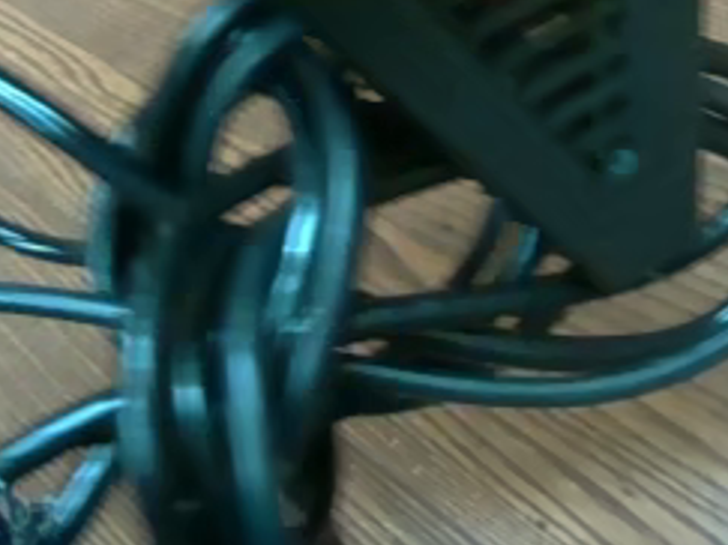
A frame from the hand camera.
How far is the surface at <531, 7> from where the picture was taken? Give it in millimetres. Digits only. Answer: 99
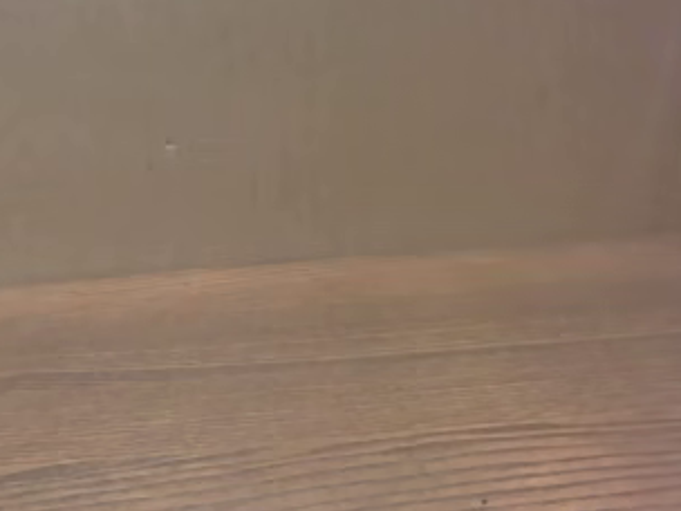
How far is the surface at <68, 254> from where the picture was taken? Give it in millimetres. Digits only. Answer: 605
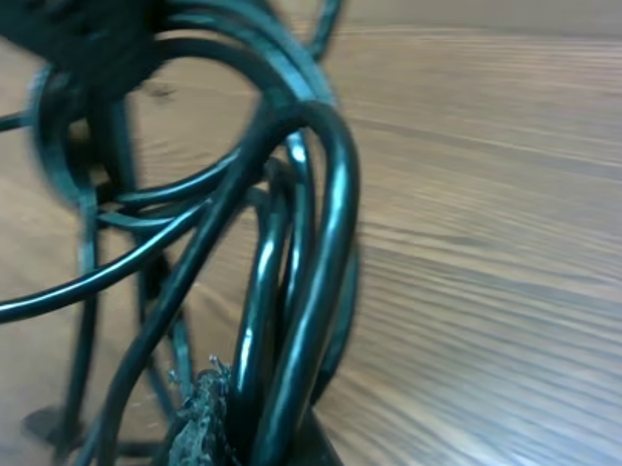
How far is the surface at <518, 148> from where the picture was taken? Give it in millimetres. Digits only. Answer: 400
